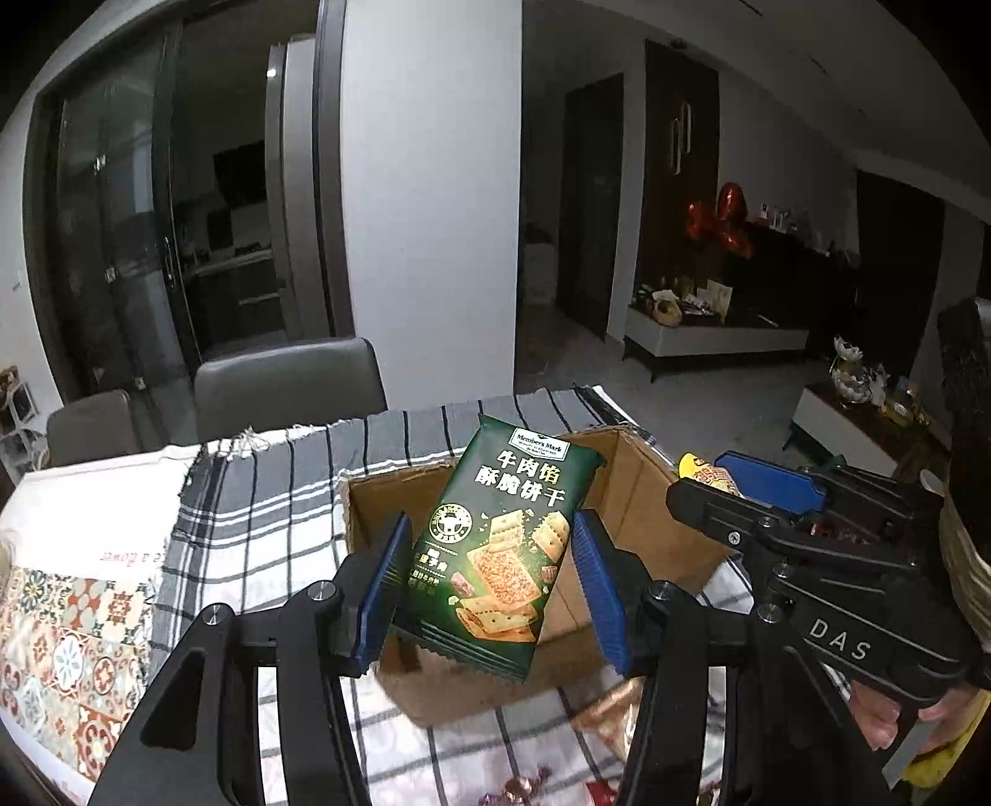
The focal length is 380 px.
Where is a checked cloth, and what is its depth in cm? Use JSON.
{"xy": [259, 527], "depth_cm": 39.1}
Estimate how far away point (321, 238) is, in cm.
107.7
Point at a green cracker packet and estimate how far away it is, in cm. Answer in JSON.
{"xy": [493, 538], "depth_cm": 11.2}
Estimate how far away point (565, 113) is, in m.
2.47
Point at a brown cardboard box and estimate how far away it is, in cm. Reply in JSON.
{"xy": [435, 689], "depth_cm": 15.9}
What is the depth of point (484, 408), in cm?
61.6
